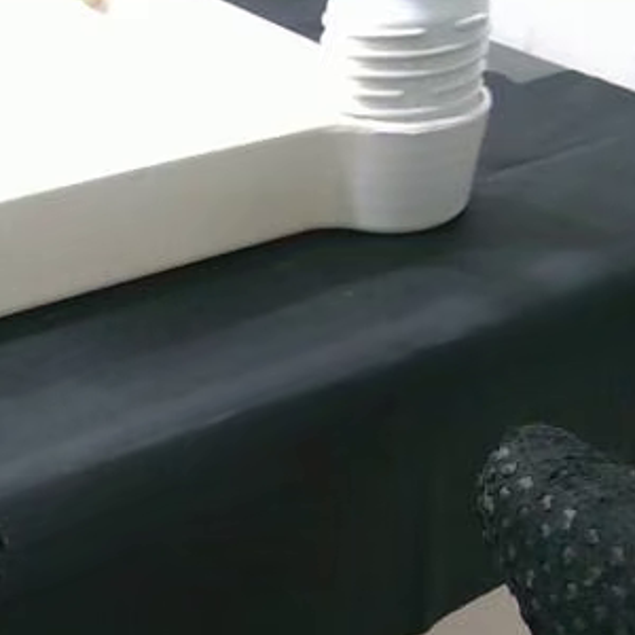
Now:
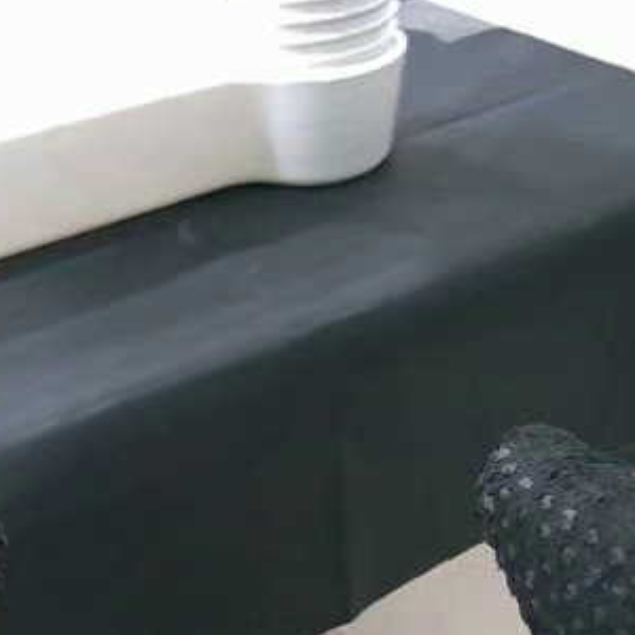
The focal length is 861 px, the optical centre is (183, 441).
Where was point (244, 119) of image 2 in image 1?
[323, 168]
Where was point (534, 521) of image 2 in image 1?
on the gripper
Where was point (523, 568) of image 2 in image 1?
on the gripper
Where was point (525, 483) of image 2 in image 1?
on the gripper
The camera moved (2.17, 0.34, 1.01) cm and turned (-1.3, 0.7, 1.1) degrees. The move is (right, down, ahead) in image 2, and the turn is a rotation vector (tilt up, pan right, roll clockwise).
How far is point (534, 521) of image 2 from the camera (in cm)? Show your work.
Same point in image 1: it moves with the camera, so can't triangulate
Depth by eye: about 8.8 cm
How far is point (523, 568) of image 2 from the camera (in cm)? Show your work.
Same point in image 1: it moves with the camera, so can't triangulate
Depth by eye: about 8.9 cm
